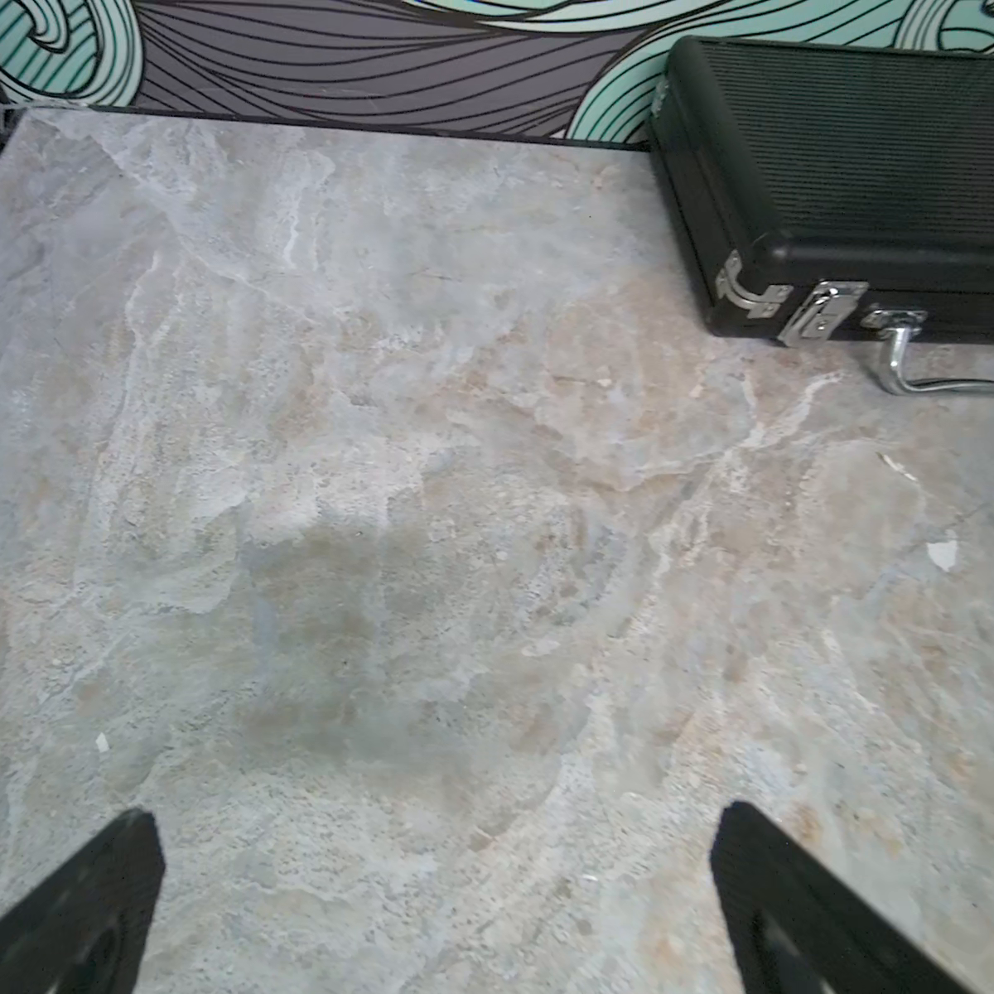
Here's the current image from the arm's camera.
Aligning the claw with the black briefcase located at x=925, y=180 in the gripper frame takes 11.1 in to the right and 4.0 in up.
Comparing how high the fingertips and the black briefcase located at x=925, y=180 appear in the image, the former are lower.
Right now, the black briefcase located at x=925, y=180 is 16.8 in from the gripper tips.
